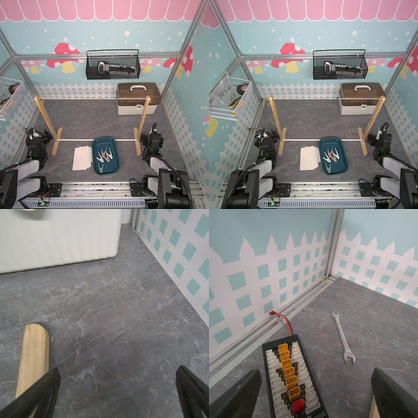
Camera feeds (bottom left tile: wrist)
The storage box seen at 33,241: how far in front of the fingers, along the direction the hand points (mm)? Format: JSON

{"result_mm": 175}

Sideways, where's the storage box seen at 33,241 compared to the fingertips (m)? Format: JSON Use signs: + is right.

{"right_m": -0.151}

